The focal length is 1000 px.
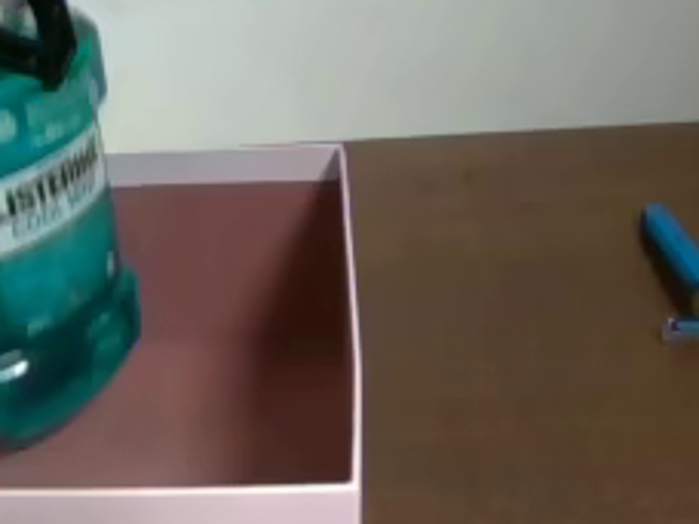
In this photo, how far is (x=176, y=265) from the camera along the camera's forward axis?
0.407 meters

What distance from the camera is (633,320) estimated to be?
449 millimetres

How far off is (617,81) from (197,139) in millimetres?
260

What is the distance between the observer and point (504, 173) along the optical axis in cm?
58.2

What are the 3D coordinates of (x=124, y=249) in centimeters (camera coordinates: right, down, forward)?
(-9.3, -0.5, 40.2)

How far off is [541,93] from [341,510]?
0.453 m

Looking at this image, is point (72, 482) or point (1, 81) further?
point (72, 482)

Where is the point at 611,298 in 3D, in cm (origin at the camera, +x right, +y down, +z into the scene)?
(11.6, 1.7, 46.5)

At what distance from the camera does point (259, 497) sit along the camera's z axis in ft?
0.714

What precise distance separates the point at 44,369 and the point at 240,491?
5.21 inches

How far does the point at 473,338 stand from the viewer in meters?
0.435

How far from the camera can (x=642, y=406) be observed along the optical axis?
0.395 m

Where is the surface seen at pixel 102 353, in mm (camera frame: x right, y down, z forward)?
(-87, 32, 343)

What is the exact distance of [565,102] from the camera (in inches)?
24.89

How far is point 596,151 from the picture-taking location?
1.987ft

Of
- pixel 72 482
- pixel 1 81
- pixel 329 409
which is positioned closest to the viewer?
pixel 1 81

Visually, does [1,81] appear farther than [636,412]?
No

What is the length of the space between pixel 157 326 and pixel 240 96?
22.9 centimetres

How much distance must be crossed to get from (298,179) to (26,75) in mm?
133

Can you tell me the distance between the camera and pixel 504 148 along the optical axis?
2.012ft

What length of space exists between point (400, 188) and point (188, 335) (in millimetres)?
188

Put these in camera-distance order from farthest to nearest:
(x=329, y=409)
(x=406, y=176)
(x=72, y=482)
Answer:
(x=406, y=176) > (x=329, y=409) > (x=72, y=482)

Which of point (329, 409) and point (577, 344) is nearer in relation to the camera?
point (329, 409)
